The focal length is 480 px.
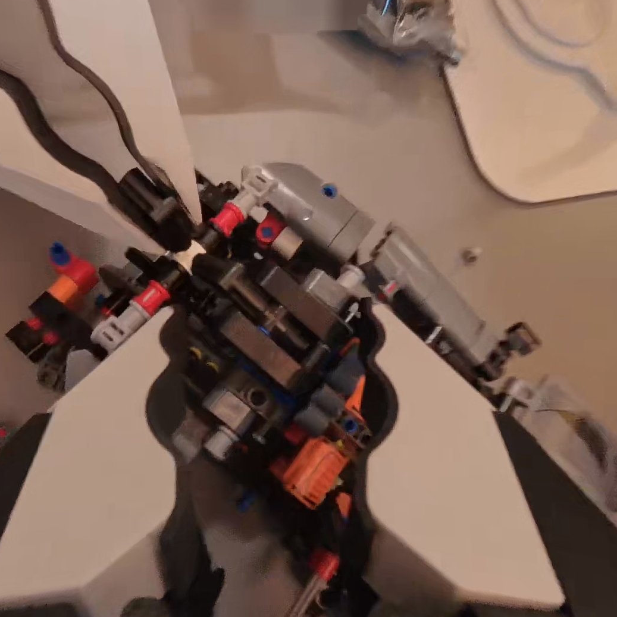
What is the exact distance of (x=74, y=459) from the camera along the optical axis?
0.247 ft

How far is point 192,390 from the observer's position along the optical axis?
0.14 metres

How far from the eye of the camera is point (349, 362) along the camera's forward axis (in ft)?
0.48

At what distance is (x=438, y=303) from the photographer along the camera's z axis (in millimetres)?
168

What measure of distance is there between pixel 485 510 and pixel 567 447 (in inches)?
4.81

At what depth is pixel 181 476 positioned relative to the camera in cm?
7.5

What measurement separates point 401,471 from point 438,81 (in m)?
0.24

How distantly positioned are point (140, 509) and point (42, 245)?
0.15 metres

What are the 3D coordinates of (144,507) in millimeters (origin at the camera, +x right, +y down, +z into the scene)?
(-25, 30, 68)

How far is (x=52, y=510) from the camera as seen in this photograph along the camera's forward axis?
66 mm

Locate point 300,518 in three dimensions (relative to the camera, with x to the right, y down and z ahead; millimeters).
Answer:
(-4, 74, 160)

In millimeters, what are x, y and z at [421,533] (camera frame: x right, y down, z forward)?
(16, 33, 68)

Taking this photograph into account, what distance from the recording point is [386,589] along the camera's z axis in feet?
0.24

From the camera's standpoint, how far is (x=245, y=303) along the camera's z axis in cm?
13.7

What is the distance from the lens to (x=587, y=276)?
259mm
